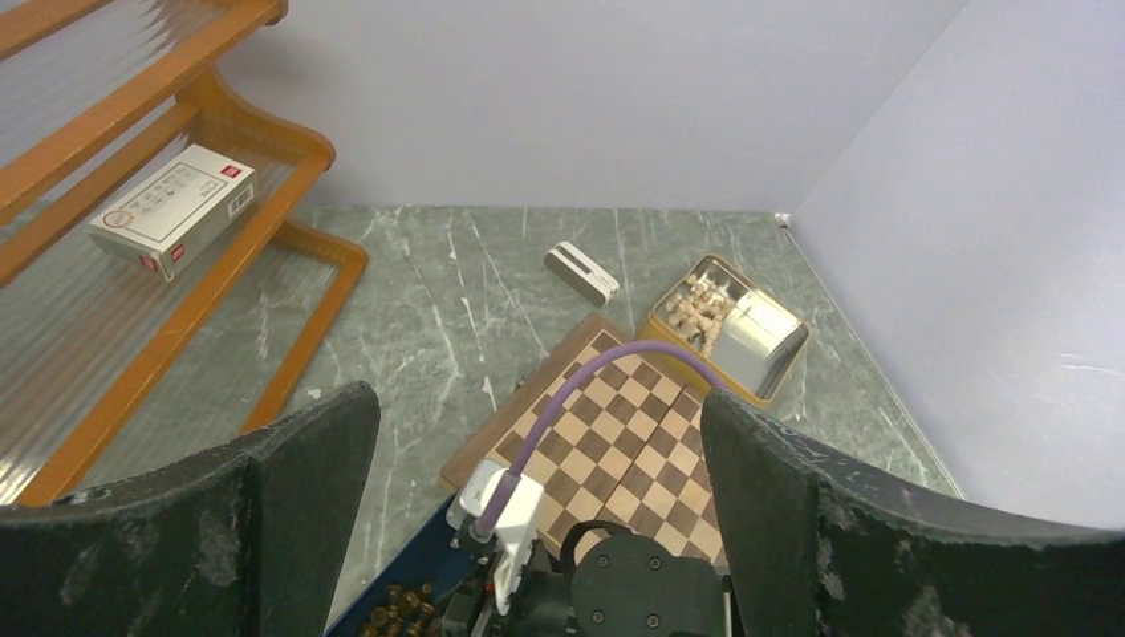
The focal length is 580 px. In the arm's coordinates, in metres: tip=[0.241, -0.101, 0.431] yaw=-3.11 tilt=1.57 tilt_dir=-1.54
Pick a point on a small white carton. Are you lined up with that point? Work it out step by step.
Small white carton: pixel (173, 211)
Going straight down, the gripper lands: below the image
Gap right in the image ≈ -0.225 m
Gap up in the image ≈ 0.248 m
Image right, in the arm's axes = (cos(yaw), sin(yaw)) = (cos(-3.11), sin(-3.11)) = (-1.000, -0.032)
Image up, in the arm's axes = (-sin(yaw), cos(yaw)) = (0.032, -1.000)
Move = gap right × image right + gap up × image up = -0.225 × (-1.000, -0.032) + 0.248 × (0.032, -1.000) = (0.233, -0.241) m
Target = tip + move = (0.241, -0.101) + (0.233, -0.241) = (0.474, -0.342) m
Distance to move = √(0.233² + (-0.241)²) = 0.335 m
Lined up (within 0.02 m)? 0.335 ≥ 0.02, so no
